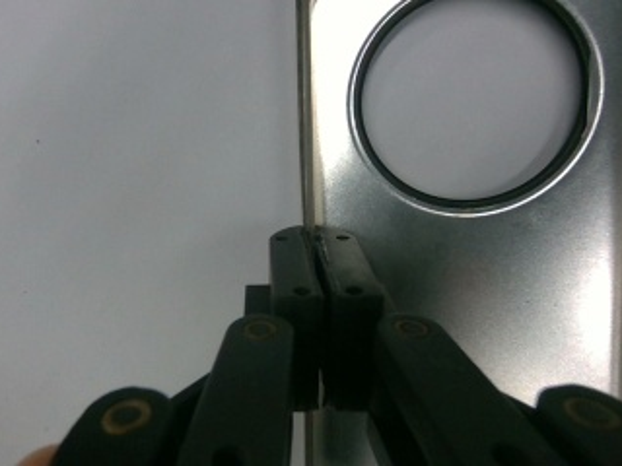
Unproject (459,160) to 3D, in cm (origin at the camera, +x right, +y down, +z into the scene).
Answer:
(3.8, -1.9, 11.2)

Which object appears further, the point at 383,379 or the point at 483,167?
the point at 483,167

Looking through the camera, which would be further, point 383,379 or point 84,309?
point 84,309

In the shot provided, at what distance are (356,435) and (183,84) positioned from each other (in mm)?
105

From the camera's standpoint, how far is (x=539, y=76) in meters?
0.109

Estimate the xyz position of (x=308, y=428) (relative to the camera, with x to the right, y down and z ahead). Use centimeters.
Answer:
(-0.1, 4.8, 10.3)

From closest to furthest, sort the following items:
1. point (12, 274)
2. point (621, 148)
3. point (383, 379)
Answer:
1. point (383, 379)
2. point (621, 148)
3. point (12, 274)

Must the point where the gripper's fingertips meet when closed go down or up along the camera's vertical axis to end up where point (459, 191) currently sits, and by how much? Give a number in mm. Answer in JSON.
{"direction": "up", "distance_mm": 18}

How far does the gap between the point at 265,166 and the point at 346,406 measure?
6.7cm

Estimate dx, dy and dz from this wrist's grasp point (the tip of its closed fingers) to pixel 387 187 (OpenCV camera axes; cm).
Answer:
(2.1, -2.0, 0.0)

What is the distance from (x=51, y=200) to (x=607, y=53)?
15.6cm

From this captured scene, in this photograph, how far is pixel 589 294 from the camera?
11.0 cm

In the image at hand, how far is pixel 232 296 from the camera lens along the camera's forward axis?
120mm

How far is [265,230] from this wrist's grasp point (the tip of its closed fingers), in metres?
0.015

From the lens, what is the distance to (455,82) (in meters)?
0.111

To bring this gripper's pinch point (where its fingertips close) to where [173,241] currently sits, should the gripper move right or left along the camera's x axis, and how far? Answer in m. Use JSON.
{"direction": "left", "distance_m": 0.040}

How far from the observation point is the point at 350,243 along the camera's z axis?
0.308 ft

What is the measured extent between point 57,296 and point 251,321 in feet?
0.295

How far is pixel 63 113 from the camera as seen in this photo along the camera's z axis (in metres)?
0.123

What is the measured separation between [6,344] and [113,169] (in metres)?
0.069

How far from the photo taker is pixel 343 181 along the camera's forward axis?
115mm

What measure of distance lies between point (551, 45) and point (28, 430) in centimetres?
18.8

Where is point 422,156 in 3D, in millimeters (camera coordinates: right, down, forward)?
(29, -20, 113)

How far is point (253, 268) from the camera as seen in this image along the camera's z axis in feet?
0.390

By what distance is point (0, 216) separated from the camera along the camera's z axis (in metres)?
0.127

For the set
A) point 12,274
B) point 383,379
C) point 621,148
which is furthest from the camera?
point 12,274
